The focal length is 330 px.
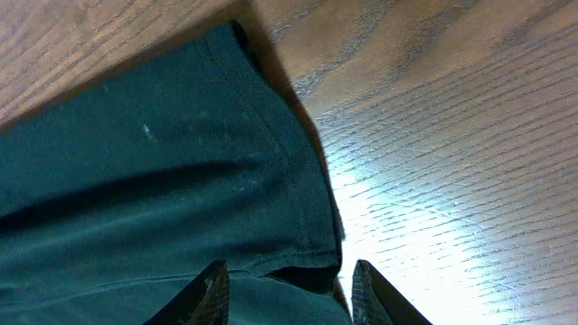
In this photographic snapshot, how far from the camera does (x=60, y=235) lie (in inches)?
8.73

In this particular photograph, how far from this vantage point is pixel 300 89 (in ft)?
0.503

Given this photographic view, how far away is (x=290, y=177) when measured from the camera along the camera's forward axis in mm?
170

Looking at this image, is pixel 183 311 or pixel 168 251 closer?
pixel 183 311

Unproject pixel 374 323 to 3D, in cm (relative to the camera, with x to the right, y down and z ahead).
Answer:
(1.9, 3.6, 7.3)

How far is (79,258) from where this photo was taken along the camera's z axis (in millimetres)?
228

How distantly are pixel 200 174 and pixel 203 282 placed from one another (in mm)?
111

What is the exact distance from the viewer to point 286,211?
179mm

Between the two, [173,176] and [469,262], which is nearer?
[469,262]

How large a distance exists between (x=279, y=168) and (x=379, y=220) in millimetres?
59

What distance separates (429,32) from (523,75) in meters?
0.041

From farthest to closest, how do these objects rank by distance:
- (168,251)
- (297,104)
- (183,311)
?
(168,251) → (297,104) → (183,311)

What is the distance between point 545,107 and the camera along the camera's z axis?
13.1cm

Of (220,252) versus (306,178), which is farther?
(220,252)

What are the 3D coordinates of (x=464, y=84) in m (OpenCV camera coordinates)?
(0.073, -0.033, 0.135)

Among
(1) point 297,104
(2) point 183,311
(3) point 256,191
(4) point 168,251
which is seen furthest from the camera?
(4) point 168,251

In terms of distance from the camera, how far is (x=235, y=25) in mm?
145

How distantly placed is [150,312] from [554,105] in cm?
28.1

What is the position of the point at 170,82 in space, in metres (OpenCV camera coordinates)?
(-0.060, -0.041, 0.165)

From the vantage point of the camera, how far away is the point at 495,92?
13.4 cm

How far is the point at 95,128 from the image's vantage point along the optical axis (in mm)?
189
